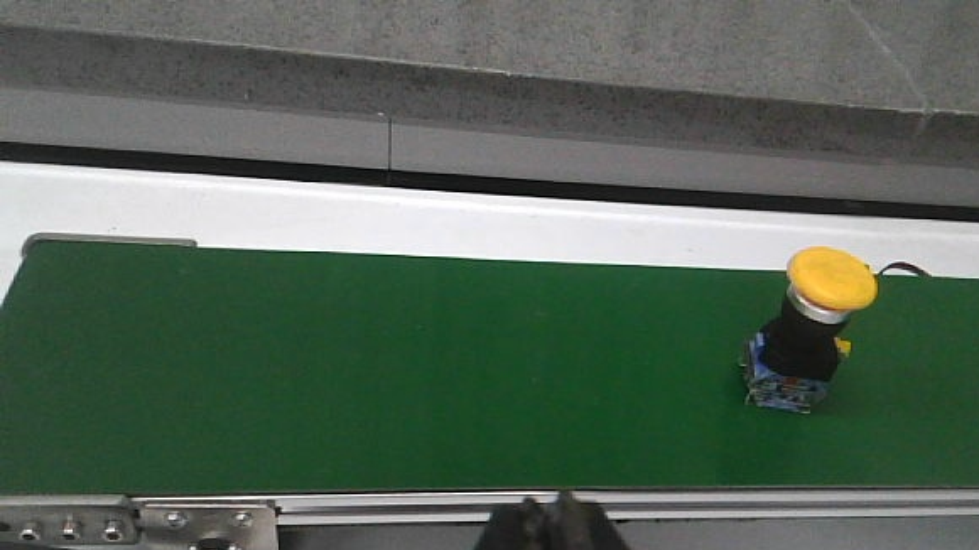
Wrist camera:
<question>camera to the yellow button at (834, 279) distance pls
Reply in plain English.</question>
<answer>From the viewpoint of this photo, the yellow button at (834, 279) is 348mm away.</answer>
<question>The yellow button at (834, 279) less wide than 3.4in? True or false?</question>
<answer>true</answer>
